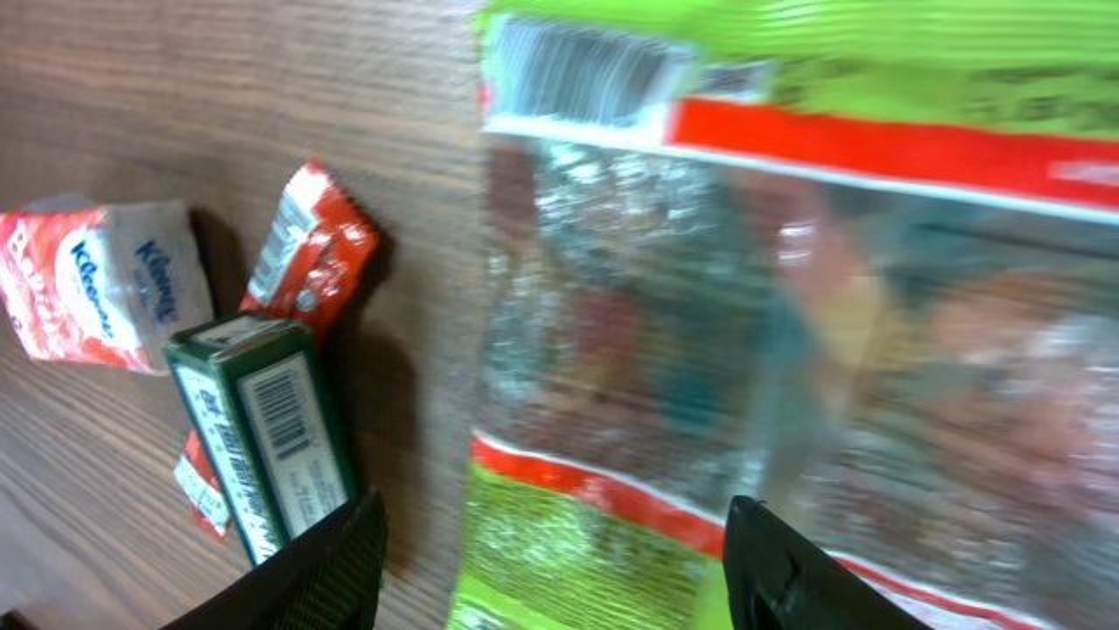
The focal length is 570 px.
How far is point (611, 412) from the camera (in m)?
0.117
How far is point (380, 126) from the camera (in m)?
0.143
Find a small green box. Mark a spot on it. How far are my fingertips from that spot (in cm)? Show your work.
Where the fingertips would meet: pixel (553, 521), depth ≈ 9.5 cm
Small green box: pixel (242, 361), depth ≈ 13.7 cm
Forward = object depth − fingertip depth = 13.7 − 9.5 = 4.2 cm
Right of the fingertips ≈ -7.5 cm
Down from the fingertips ≈ -2.3 cm
Straight-line distance = √(forward² + right² + down²) = √(4.2² + (-7.5)² + (-2.3)²) = 8.9 cm
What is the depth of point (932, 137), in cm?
8.3
